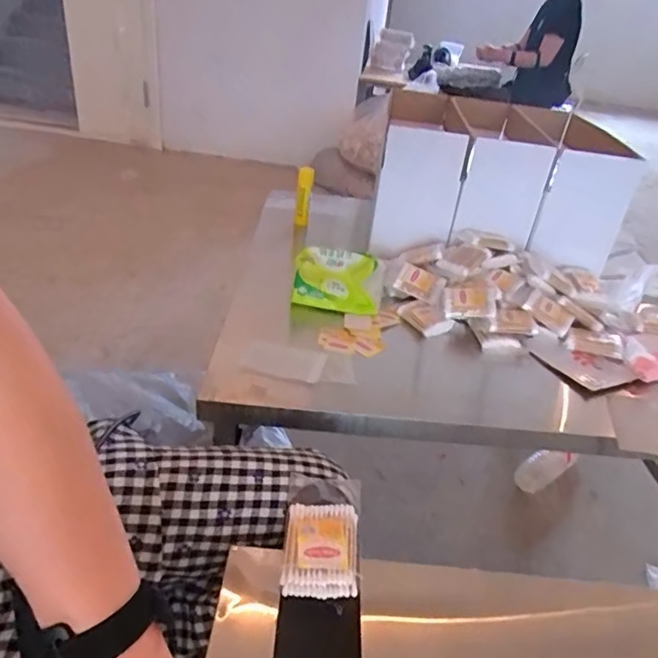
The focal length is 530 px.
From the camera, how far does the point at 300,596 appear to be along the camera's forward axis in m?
0.396

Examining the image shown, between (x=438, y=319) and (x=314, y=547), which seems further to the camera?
(x=438, y=319)

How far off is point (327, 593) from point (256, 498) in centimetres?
10.1

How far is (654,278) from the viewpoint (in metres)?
0.993

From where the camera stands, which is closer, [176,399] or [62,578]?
[62,578]

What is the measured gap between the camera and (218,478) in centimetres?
45.5

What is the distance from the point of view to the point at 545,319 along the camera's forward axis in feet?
2.628

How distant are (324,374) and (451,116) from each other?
67.5cm

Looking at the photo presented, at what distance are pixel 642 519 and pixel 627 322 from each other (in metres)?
0.548

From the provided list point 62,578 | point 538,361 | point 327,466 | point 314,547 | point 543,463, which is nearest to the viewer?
point 62,578

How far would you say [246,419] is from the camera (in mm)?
625

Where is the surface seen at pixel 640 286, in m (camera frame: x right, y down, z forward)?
(0.531, -0.072, 0.905)

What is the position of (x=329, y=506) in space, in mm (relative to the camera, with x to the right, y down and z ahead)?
(0, 153, 457)

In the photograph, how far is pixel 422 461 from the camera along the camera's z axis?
121.9 cm

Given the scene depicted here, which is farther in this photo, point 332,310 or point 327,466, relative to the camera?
point 332,310

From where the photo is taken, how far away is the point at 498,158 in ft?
3.006

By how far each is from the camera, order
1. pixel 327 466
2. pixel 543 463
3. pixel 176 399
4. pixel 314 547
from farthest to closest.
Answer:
1. pixel 543 463
2. pixel 176 399
3. pixel 327 466
4. pixel 314 547

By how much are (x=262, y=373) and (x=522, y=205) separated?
56.4 cm

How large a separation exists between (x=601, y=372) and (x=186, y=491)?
58.2 centimetres

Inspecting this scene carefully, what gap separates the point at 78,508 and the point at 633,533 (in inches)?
48.78

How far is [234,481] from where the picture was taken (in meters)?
0.459

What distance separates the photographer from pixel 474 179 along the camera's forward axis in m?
0.964

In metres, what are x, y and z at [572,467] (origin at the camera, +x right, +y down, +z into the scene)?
(0.575, 0.325, 1.252)
